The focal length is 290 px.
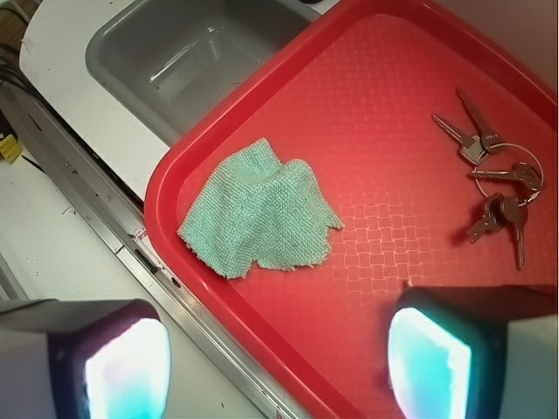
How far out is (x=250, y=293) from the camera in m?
0.194

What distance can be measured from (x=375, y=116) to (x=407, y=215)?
8.0 cm

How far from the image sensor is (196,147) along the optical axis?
20.8 centimetres

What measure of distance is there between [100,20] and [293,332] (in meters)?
0.335

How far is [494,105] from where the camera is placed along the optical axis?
0.217 m

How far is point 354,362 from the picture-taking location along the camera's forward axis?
18.0 cm

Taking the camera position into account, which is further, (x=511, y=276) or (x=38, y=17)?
(x=38, y=17)

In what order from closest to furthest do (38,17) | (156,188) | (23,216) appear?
(156,188)
(23,216)
(38,17)

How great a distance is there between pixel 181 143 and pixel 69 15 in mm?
225

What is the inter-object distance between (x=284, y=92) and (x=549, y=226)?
0.741ft

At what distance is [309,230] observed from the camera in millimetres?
182

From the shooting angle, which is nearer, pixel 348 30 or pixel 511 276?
pixel 511 276

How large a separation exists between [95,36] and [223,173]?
0.677ft

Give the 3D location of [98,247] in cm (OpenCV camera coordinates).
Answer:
(-13.5, 2.7, 22.7)

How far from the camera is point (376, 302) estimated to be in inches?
7.38

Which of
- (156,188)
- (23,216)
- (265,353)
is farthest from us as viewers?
(23,216)

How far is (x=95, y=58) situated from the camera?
25.4 centimetres

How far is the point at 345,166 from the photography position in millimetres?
212

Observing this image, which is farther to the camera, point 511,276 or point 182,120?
point 182,120

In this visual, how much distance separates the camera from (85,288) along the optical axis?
220 mm

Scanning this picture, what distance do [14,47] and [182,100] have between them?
0.211 meters

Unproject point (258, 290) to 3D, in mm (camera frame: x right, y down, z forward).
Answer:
(-5, 52, 194)

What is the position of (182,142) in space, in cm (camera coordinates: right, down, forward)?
(-5.9, -5.1, 20.6)
